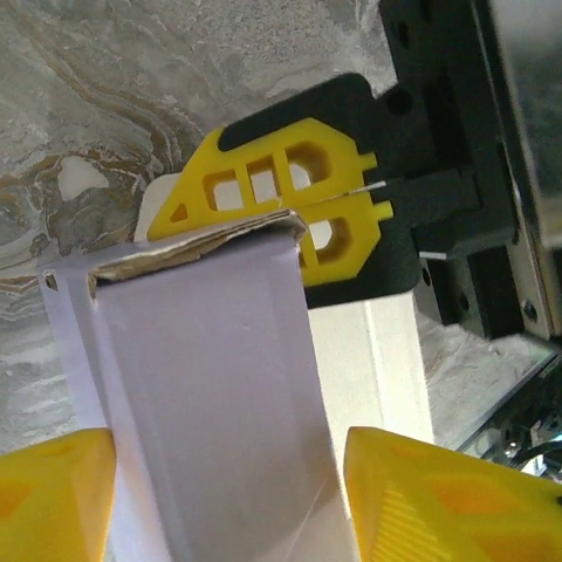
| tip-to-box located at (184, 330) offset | 0.8 centimeters to the left, 3.0 centimeters up, 0.2 centimeters back |
